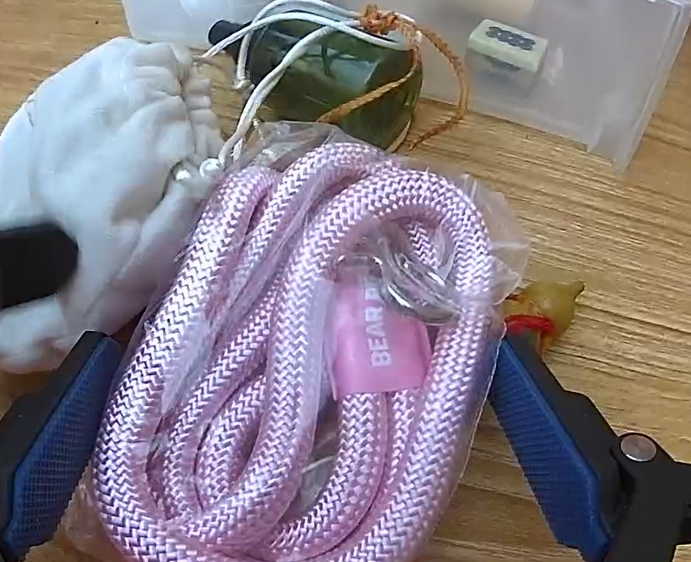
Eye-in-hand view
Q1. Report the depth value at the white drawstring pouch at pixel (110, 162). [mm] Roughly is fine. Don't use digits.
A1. One hundred seven millimetres

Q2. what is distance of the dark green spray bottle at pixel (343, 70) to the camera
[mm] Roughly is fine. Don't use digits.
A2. One hundred fifty-six millimetres

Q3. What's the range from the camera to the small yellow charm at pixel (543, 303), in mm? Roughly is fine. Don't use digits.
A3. One hundred thirty-two millimetres

